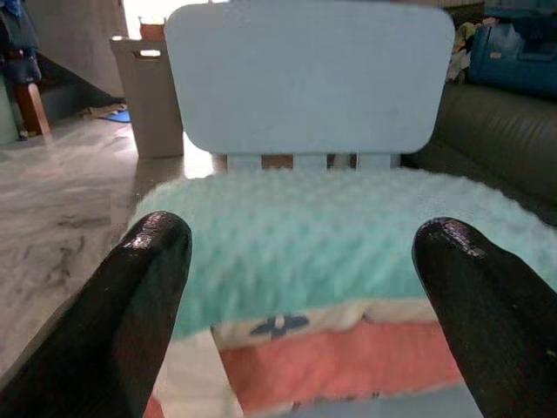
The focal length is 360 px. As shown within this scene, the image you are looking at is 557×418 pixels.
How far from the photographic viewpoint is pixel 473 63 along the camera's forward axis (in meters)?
1.277

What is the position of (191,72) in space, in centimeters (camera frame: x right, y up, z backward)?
(-11.5, 17.7, -45.9)

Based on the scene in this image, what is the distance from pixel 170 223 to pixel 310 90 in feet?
1.381

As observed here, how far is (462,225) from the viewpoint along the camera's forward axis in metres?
0.092

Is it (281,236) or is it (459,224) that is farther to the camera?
(281,236)

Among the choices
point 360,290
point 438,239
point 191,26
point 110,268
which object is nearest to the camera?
point 110,268

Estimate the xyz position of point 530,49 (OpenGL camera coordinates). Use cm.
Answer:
(73.1, 46.7, -103.1)

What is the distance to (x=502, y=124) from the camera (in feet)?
3.454

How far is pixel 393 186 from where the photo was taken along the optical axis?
379mm

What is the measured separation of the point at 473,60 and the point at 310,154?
111.3 centimetres

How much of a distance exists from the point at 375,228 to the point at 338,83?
25.4 centimetres

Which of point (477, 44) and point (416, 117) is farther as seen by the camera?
point (477, 44)

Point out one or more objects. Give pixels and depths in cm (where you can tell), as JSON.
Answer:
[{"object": "pillow", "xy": [332, 239], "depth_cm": 29.2}, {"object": "tan bin", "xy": [151, 97]}]

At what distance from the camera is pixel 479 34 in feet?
4.111

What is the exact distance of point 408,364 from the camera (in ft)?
1.020

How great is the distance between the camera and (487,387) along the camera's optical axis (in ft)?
0.236

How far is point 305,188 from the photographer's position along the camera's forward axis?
1.191 feet

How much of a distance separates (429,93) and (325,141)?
0.515 feet
